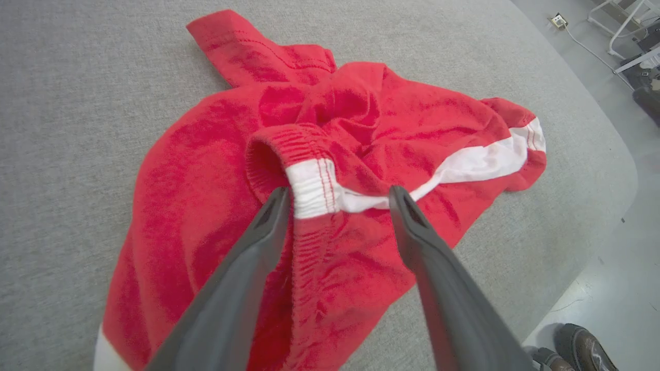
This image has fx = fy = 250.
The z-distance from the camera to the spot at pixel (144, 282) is 0.11 meters.
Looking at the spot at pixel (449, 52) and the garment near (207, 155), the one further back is the spot at pixel (449, 52).
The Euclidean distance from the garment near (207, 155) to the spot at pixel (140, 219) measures 0.04 meters.
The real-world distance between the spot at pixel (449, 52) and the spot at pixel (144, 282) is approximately 0.35 meters.
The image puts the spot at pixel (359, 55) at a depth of 0.24 meters.
